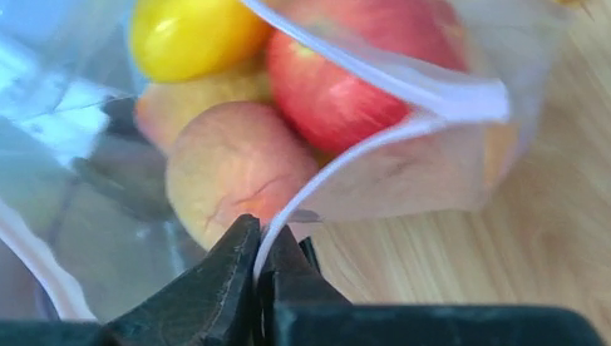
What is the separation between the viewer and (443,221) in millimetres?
390

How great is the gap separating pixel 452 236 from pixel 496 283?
0.043 meters

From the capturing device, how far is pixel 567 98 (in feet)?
1.205

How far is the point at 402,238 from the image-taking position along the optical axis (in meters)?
0.402

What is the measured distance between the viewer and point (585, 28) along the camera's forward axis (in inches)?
14.61

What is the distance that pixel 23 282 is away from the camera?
60.3 cm

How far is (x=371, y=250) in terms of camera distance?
41.2 centimetres

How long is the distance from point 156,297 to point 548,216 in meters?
0.325

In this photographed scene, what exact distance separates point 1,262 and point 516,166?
582mm

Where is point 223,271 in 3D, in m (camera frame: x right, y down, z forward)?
(-0.016, 0.019, 0.102)

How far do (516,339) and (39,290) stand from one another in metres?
0.639

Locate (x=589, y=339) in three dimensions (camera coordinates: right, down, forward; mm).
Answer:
(18, 11, 35)

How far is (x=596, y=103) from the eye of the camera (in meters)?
0.358

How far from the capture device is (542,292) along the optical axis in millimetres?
350

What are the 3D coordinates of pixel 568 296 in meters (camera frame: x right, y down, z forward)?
(0.164, 0.077, 0.343)

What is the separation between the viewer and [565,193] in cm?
35.6
